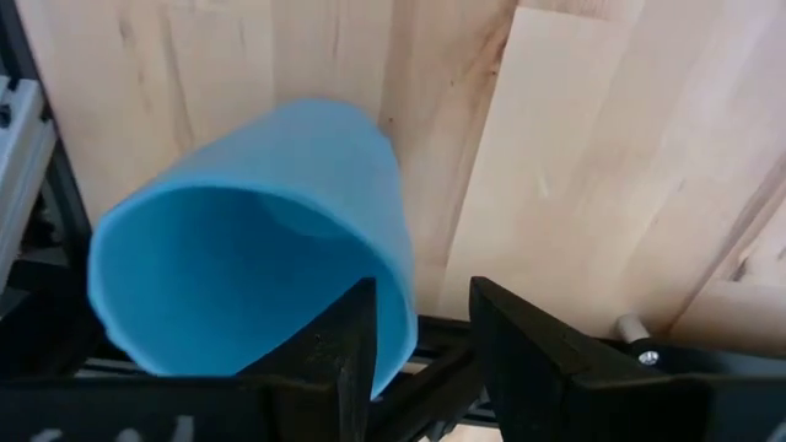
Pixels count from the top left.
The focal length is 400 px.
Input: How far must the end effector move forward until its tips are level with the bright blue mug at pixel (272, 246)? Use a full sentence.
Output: Only counting the approach direction, the bright blue mug at pixel (272, 246) is forward of the fingertip plane by 6.8 centimetres.
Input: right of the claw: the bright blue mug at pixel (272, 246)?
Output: no
